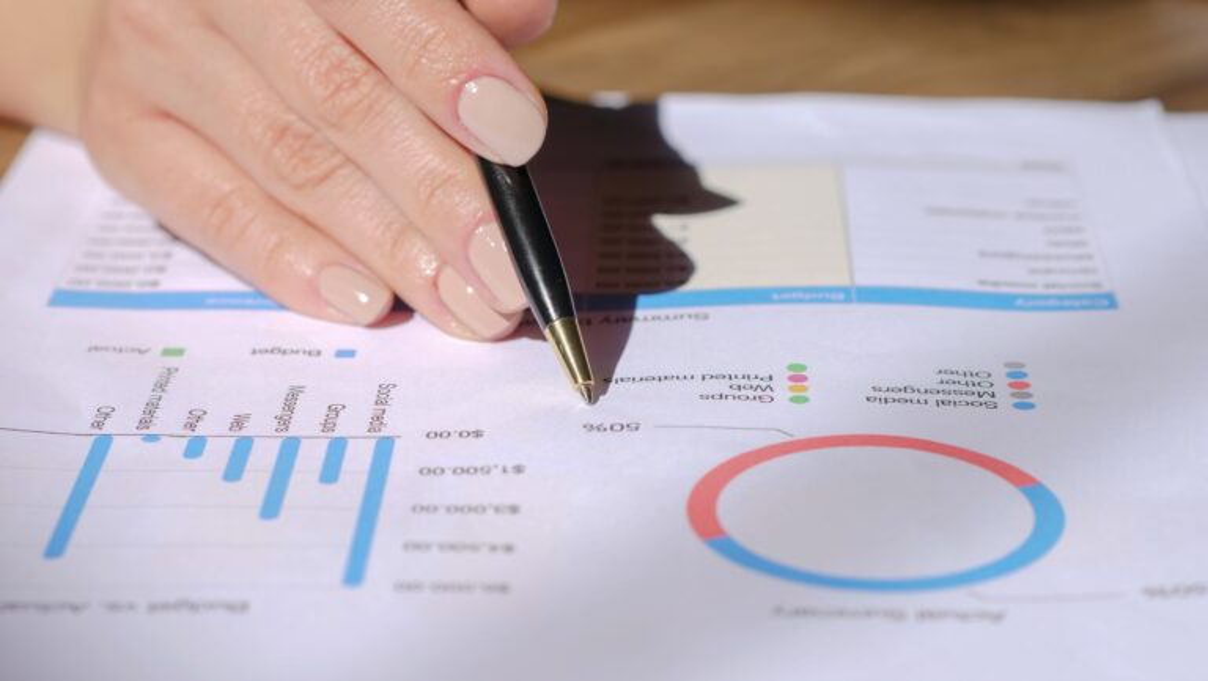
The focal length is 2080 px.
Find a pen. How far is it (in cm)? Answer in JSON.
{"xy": [538, 269], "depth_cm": 37.9}
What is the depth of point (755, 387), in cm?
37.7
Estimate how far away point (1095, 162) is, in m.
0.452
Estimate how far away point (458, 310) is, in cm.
39.3
